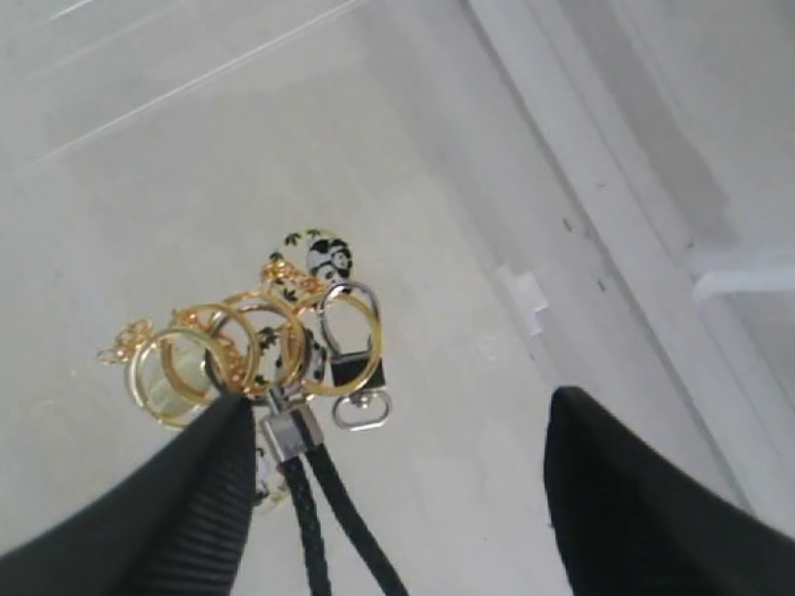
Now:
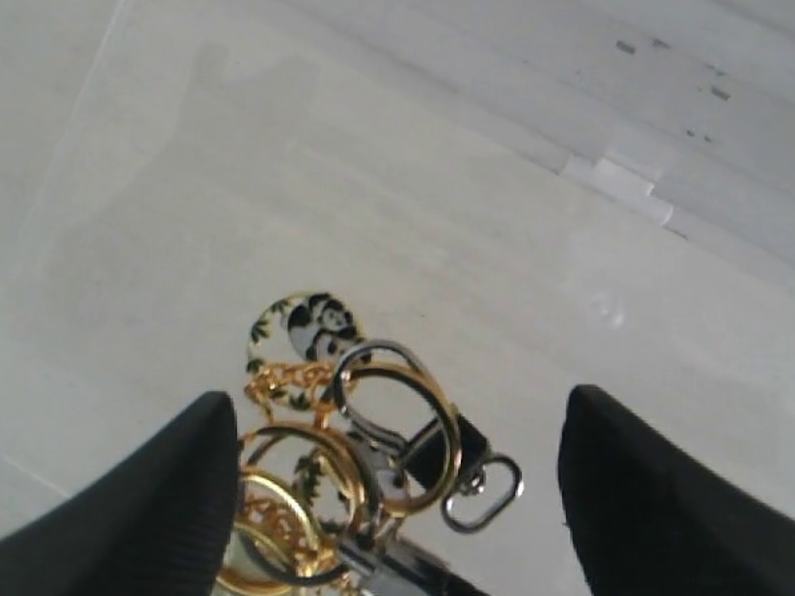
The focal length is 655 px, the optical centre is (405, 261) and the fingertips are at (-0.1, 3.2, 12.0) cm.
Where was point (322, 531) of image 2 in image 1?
[254, 378]
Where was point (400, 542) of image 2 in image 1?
[306, 406]
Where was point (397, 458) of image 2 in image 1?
[329, 359]
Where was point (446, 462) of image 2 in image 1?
[357, 378]
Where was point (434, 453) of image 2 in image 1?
[351, 368]
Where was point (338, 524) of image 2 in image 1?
[265, 380]
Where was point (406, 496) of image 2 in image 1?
[319, 384]
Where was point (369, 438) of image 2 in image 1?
[322, 338]
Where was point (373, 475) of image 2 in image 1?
[309, 361]
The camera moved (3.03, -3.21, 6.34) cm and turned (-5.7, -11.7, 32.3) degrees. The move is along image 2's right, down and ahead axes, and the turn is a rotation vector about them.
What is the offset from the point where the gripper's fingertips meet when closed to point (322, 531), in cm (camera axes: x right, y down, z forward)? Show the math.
In image 1: (254, 378)
Lens distortion: small
Corrected for the turn = (254, 378) rotated by (5.7, 11.7, -32.3) degrees = (450, 338)
Parallax in y = 338 − 531 = -193 px
Pixels from centre = 338 − 261 = 77 px
Depth = (focal length × move down − pixels from centre × move ahead) / parallax = (655 × (-3.21) − 77 × 6.34) / (-193) = (-2102.55 − 488.18) / (-193) = -2590.73 / (-193) = 13.4 cm
Right of the camera = (x − centre x) × depth / focal length = (322 − 405) × 13.4 / 655 = -1.7 cm
Down from the camera = (y − centre y) × depth / focal length = (531 − 261) × 13.4 / 655 = 5.5 cm
From the fingertips = (right, down, depth) − fingertips = (-1.7, 5.5, 13.4) − (-0.1, 3.2, 12.0) = (-1.6, 2.3, 1.4) cm
Would closing now pinch that exact spot? no
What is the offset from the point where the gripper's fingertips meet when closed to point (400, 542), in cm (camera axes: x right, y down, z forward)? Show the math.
In image 1: (306, 406)
Lens distortion: small
Corrected for the turn = (306, 406) rotated by (5.7, 11.7, -32.3) degrees = (508, 335)
Parallax in y = 335 − 542 = -207 px
Pixels from centre = 335 − 261 = 74 px
Depth = (focal length × move down − pixels from centre × move ahead) / parallax = (655 × (-3.21) − 74 × 6.34) / (-207) = (-2102.55 − 469.16) / (-207) = -2571.71 / (-207) = 12.4 cm
Right of the camera = (x − centre x) × depth / focal length = (400 − 405) × 12.4 / 655 = -0.1 cm
Down from the camera = (y − centre y) × depth / focal length = (542 − 261) × 12.4 / 655 = 5.3 cm
From the fingertips = (right, down, depth) − fingertips = (-0.1, 5.3, 12.4) − (-0.1, 3.2, 12.0) = (0.0, 2.1, 0.4) cm
Would closing now pinch that exact spot? no
